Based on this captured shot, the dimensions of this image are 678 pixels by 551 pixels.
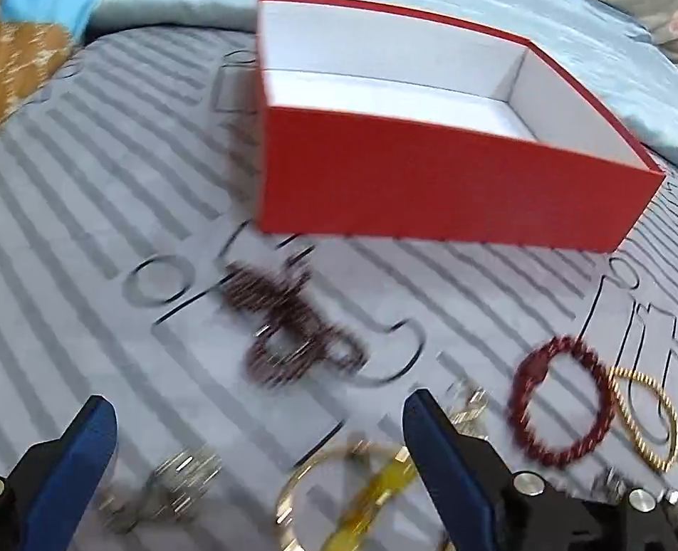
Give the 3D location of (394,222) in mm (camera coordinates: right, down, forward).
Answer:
(26, -24, 200)

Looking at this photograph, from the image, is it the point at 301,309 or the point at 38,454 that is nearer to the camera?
the point at 38,454

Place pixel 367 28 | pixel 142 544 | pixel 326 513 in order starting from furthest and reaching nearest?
pixel 367 28
pixel 326 513
pixel 142 544

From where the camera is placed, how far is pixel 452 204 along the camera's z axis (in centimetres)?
19.3

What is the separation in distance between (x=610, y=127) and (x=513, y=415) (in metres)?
0.209

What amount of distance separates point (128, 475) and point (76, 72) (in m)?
0.304

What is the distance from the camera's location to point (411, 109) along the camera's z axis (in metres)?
0.300

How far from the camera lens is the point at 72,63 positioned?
282mm

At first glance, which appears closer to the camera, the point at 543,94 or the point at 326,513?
the point at 326,513

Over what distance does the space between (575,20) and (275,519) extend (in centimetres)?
98.3

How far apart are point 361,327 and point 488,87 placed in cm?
27.3

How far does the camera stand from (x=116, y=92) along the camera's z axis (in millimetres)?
255

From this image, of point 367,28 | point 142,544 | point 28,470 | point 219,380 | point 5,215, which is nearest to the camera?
point 28,470

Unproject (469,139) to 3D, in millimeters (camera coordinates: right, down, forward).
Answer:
(54, -54, 165)

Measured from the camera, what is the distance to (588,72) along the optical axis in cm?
41.1

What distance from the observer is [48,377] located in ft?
0.429

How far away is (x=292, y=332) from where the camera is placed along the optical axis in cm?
16.5

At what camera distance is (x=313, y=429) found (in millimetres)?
146

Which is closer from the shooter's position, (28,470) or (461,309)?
(28,470)

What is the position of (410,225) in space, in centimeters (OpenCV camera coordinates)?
(3.4, -2.3, 20.2)

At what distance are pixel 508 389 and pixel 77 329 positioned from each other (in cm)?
17.6

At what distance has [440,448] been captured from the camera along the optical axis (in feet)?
0.290

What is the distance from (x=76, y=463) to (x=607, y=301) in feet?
0.839
